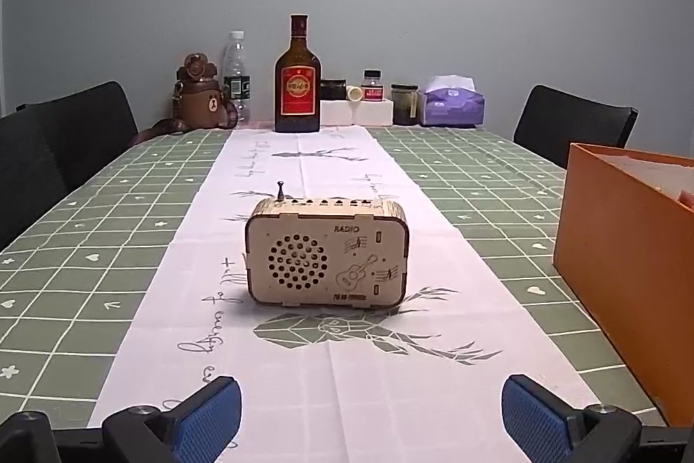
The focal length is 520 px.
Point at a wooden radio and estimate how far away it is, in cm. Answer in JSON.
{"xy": [326, 252], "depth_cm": 36.8}
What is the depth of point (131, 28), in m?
1.08
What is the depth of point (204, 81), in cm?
109.3
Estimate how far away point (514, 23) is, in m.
1.23
